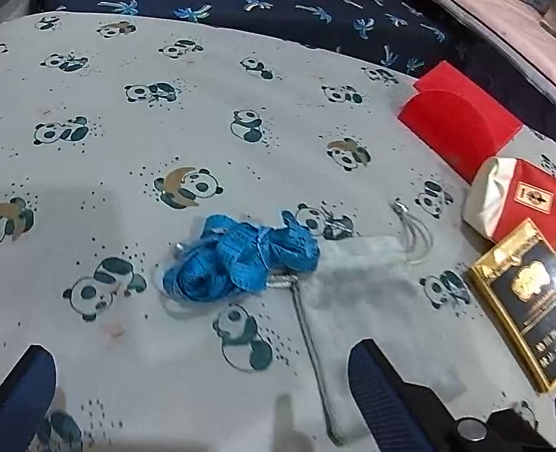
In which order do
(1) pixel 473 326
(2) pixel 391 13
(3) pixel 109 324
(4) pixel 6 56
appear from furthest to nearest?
(2) pixel 391 13 → (4) pixel 6 56 → (1) pixel 473 326 → (3) pixel 109 324

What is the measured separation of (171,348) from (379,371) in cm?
9.6

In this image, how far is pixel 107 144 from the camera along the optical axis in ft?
0.747

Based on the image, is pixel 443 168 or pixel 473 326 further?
pixel 443 168

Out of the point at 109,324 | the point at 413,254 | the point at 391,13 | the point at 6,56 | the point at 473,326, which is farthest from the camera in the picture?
the point at 391,13

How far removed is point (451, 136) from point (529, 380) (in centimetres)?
18.5

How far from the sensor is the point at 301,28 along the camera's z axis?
49.9 cm

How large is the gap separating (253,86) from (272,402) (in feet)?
0.750

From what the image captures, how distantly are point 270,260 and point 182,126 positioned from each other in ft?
0.387

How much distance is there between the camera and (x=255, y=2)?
1.599 feet

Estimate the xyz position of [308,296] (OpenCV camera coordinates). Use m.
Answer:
(0.015, 0.033, 0.198)

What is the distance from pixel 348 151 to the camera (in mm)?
283

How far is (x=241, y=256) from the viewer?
175 millimetres

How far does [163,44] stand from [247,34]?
0.276 ft

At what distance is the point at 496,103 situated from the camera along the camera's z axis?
11.81 inches

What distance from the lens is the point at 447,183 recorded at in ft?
0.964

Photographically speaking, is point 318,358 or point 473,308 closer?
point 318,358

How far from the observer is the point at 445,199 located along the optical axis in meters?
0.281

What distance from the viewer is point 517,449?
0.073 m

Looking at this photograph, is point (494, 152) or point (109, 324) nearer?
point (109, 324)

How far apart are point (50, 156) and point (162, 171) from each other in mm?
67

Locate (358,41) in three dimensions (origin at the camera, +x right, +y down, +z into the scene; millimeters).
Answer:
(126, -265, 563)

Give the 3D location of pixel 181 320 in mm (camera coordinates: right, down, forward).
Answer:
(-41, 41, 174)
